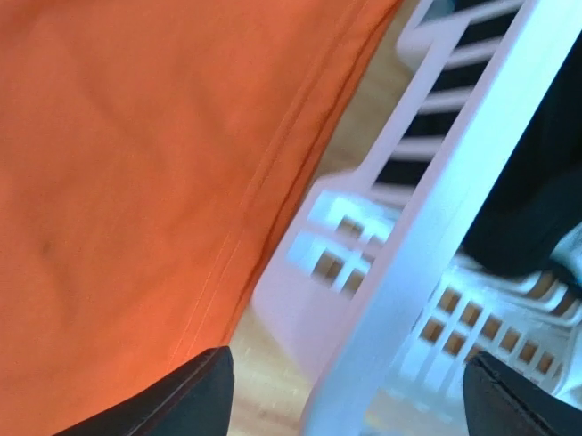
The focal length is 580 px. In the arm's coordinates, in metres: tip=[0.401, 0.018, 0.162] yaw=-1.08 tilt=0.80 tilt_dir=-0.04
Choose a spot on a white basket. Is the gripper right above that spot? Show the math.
White basket: at (381, 309)
Spot straight below the gripper: (345, 361)
Gap right in the picture ≈ 0.009 m
Gap up in the picture ≈ 0.013 m
Picture right, in the arm's axes = (cos(yaw), sin(yaw)) = (cos(-1.08), sin(-1.08)) = (0.471, -0.882)
Picture up, in the arm's axes = (-sin(yaw), cos(yaw)) = (0.882, 0.471)
Move = gap right × picture right + gap up × picture up = 0.009 × (0.471, -0.882) + 0.013 × (0.882, 0.471) = (0.016, -0.002) m
Target = tip + move = (0.401, 0.018) + (0.016, -0.002) = (0.417, 0.016) m
Length of the move = √(0.016² + (-0.002)²) = 0.016 m
Lined up (within 0.02 m)? 0.016 < 0.02, so yes
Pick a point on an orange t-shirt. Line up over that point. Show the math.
Orange t-shirt: at (56, 129)
Spot straight below the gripper: (345, 361)
Gap right in the picture ≈ -0.059 m
Gap up in the picture ≈ 0.066 m
Picture right, in the arm's axes = (cos(yaw), sin(yaw)) = (cos(-1.08), sin(-1.08)) = (0.471, -0.882)
Picture up, in the arm's axes = (-sin(yaw), cos(yaw)) = (0.882, 0.471)
Move = gap right × picture right + gap up × picture up = -0.059 × (0.471, -0.882) + 0.066 × (0.882, 0.471) = (0.030, 0.083) m
Target = tip + move = (0.401, 0.018) + (0.030, 0.083) = (0.431, 0.101) m
Length of the move = √(0.030² + 0.083²) = 0.088 m
Lined up before moving (within 0.02 m)? 0.088 ≥ 0.02, so no
